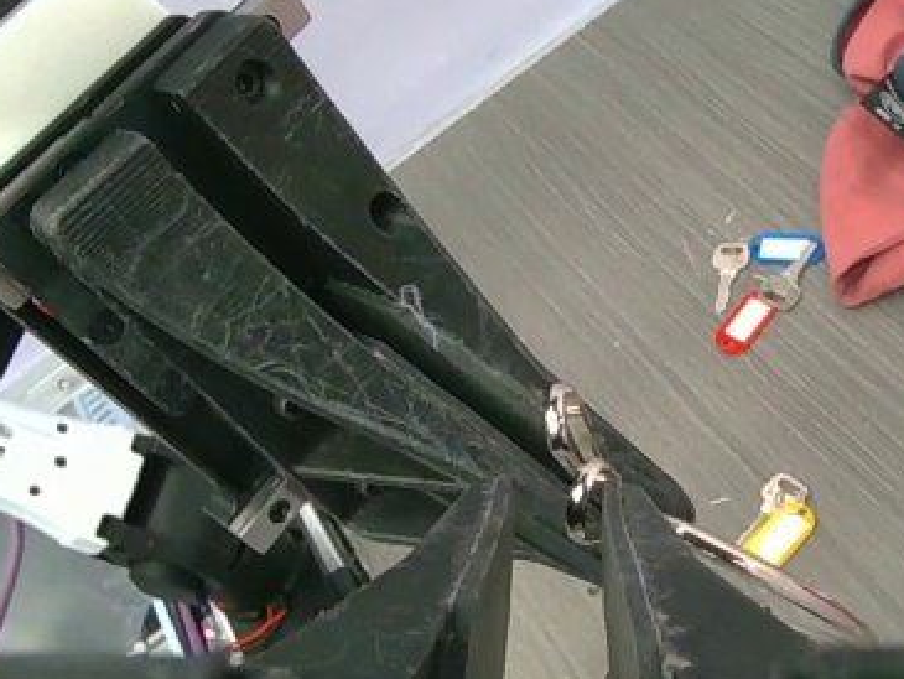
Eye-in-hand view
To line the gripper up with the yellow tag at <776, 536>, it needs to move 11.8 cm right.
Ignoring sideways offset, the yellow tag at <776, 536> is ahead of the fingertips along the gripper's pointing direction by 20.1 cm.
